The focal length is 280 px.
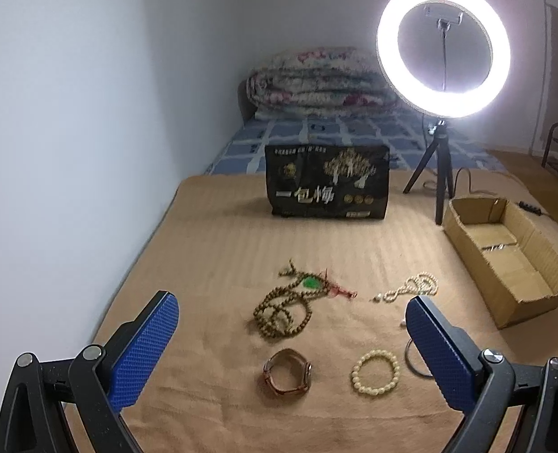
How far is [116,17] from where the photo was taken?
1.137ft

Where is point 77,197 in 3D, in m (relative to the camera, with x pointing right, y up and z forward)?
(-0.320, 0.042, 0.351)

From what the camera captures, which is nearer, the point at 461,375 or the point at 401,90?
the point at 461,375

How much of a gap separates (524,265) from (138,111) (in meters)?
0.820

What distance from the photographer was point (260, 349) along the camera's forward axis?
33.2cm

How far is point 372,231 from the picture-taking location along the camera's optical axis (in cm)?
49.9

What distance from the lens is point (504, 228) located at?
437 mm

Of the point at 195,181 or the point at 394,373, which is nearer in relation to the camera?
the point at 394,373

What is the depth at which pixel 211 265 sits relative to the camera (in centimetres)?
46.4

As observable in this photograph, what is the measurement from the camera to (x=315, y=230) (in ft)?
1.704

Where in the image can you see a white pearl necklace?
(411, 288)

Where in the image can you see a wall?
[42,136]

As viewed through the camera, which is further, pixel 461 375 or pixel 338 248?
pixel 338 248

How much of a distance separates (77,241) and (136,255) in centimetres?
16.4

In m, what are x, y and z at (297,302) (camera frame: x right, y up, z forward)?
(0.026, -0.111, 0.388)

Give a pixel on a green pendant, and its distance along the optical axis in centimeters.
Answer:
[311, 283], 41.5 centimeters

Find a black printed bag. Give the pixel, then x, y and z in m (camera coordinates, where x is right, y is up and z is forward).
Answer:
(329, 188), at (0.096, 0.073, 0.518)

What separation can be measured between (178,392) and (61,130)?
403 millimetres

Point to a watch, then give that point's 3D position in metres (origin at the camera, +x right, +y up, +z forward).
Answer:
(287, 375), at (0.009, -0.181, 0.299)

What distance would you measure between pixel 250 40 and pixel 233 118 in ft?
1.943

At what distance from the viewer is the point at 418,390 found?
0.830 feet

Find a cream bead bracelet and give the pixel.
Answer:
[376, 372]

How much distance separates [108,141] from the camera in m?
0.413
